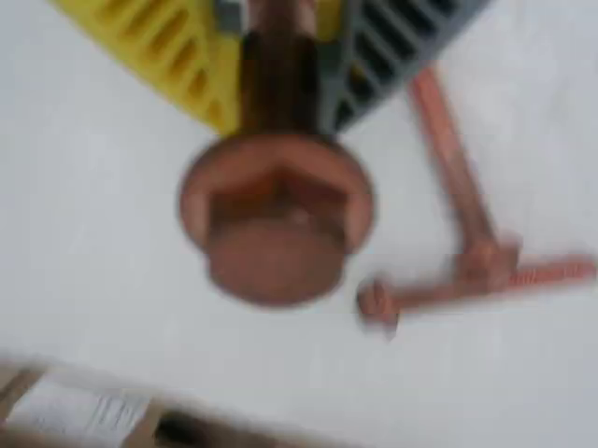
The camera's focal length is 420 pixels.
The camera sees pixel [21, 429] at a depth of 21.1 centimeters.
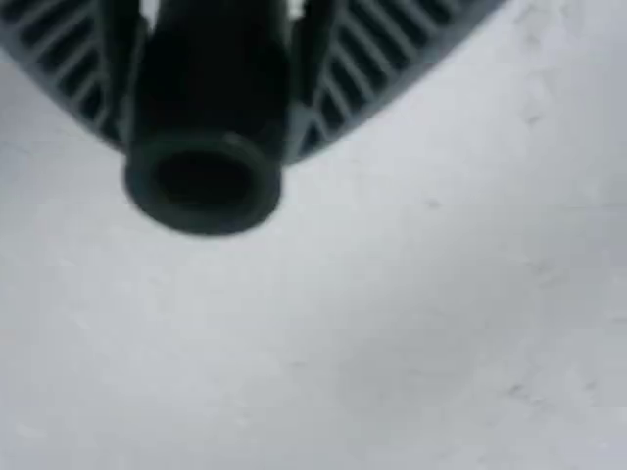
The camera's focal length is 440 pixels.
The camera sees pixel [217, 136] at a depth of 7.3 centimeters.
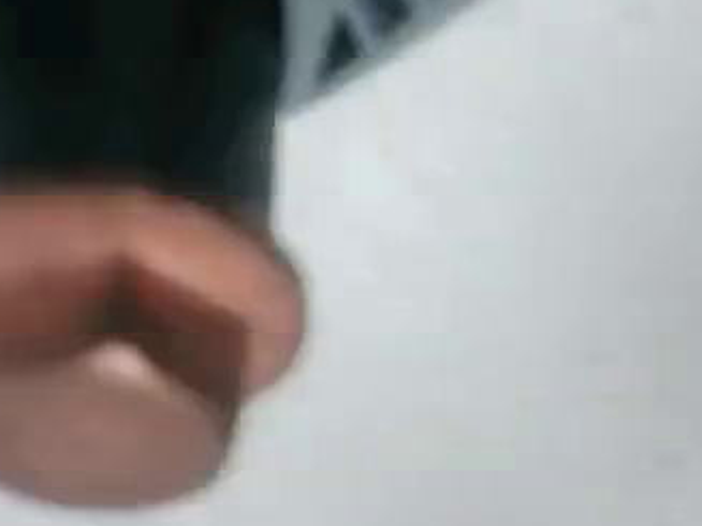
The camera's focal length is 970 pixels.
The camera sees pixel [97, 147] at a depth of 9.0 centimeters.
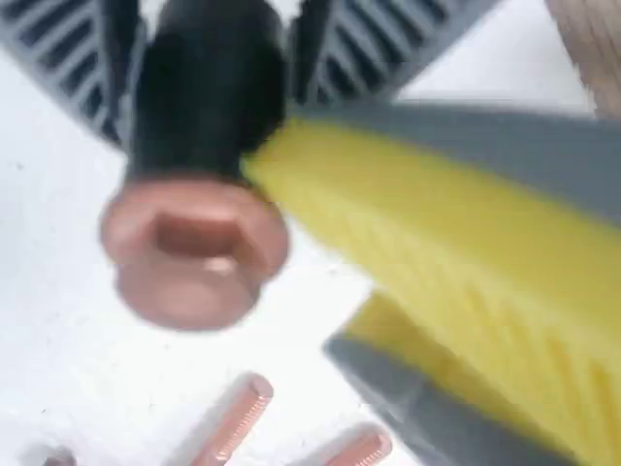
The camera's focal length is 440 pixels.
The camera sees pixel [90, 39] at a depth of 10.5 centimeters.
